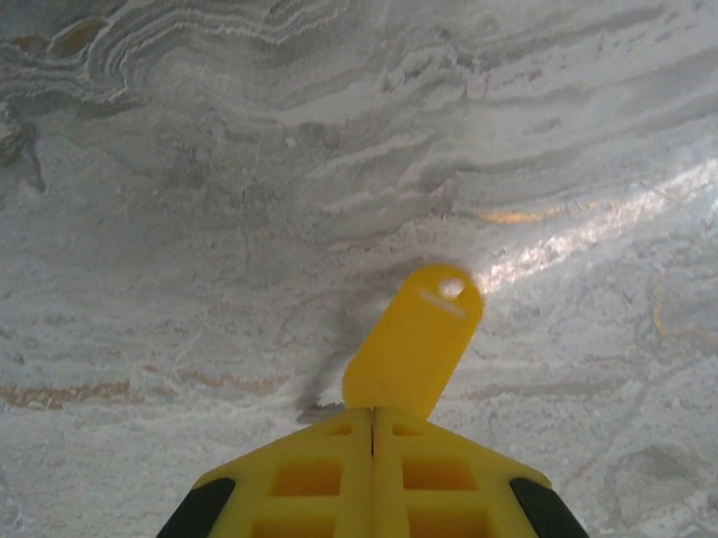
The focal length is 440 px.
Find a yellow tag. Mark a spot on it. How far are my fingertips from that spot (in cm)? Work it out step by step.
Where the fingertips would meet: at (370, 435), depth ≈ 9.3 cm
Yellow tag: at (405, 363), depth ≈ 11.5 cm
Ahead = object depth - fingertip depth = 11.5 - 9.3 = 2.2 cm
Right of the fingertips ≈ 0.9 cm
Down from the fingertips ≈ -1.0 cm
Total distance = √(ahead² + right² + down²) = √(2.2² + 0.9² + (-1.0)²) = 2.6 cm
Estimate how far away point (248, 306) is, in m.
0.132
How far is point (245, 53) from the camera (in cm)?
10.5
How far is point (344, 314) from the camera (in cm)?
13.0
